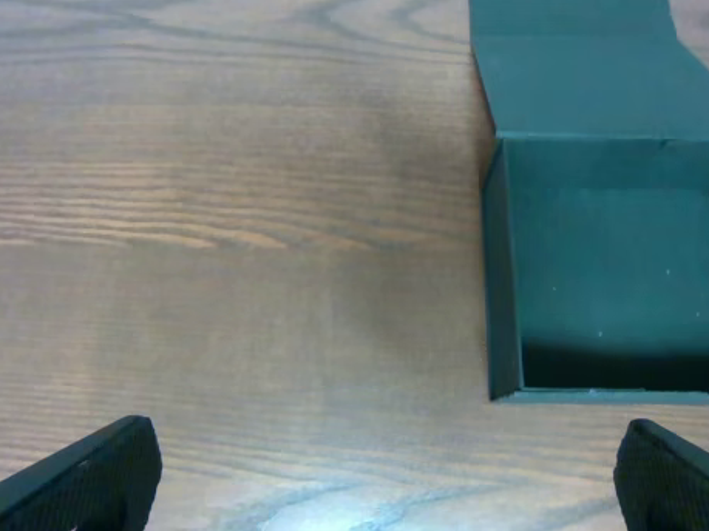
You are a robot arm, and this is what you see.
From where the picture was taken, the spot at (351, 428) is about 14.7 in away.
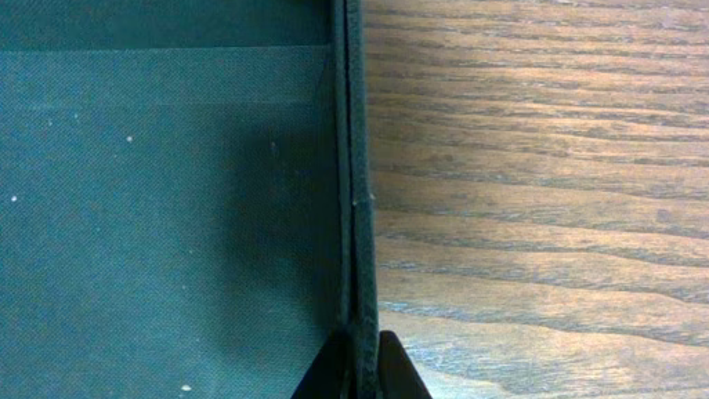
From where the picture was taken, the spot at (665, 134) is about 6.2 in away.
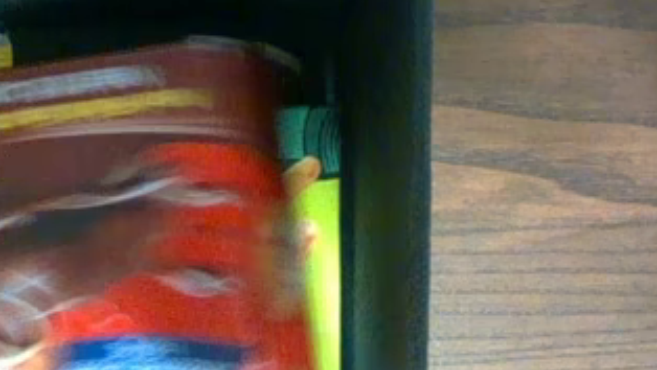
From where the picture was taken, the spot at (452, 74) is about 7.5 in away.
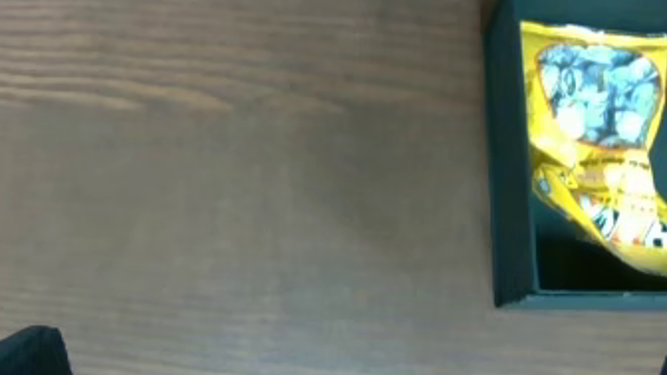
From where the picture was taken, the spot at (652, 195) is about 13.5 in away.
